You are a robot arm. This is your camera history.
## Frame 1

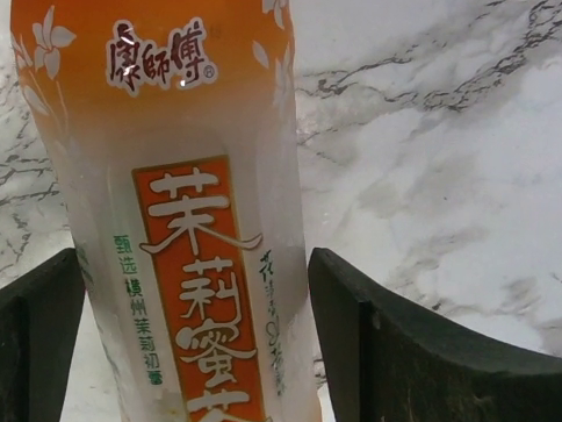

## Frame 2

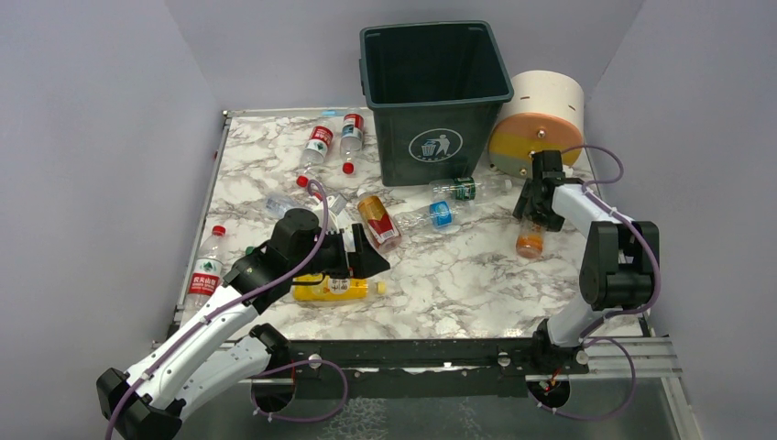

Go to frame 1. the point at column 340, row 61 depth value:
0.161 m
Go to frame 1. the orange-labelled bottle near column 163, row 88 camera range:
0.094 m
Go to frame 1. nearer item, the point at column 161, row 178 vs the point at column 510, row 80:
the point at column 161, row 178
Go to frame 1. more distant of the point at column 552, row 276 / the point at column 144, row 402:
the point at column 552, row 276
